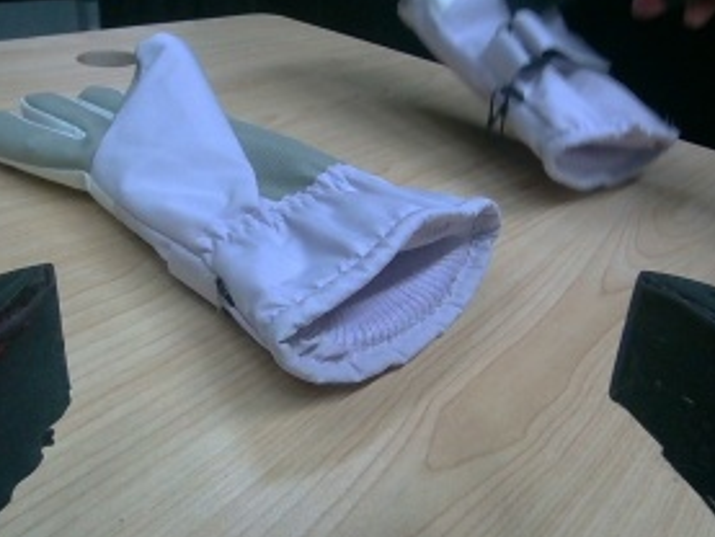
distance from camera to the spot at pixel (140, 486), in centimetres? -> 13.7
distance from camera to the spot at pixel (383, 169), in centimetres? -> 31.9
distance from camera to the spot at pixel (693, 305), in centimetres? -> 8.2
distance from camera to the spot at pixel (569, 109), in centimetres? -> 29.9
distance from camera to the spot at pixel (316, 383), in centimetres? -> 17.8
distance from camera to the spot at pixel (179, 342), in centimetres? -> 18.1
